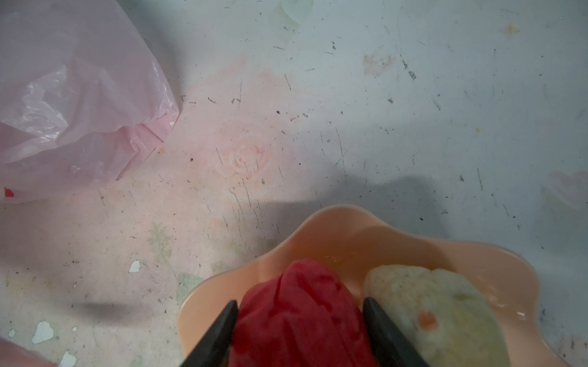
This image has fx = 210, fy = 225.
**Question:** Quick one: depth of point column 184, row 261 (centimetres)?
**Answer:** 19.1 centimetres.

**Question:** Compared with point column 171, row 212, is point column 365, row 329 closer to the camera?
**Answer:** Yes.

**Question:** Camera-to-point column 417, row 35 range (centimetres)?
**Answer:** 20.5 centimetres.

